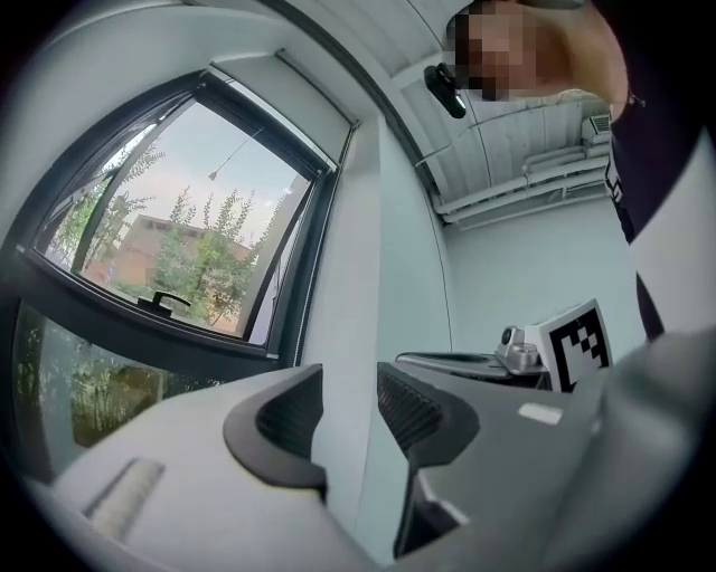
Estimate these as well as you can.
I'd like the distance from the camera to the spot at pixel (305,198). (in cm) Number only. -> 64.4
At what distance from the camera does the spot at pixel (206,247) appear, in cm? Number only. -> 44.1
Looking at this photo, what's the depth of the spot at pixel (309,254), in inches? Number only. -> 20.4
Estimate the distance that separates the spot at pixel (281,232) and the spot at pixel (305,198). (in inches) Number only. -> 7.0
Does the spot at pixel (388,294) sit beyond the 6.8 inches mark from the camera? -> Yes.
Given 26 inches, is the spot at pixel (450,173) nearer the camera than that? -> No.
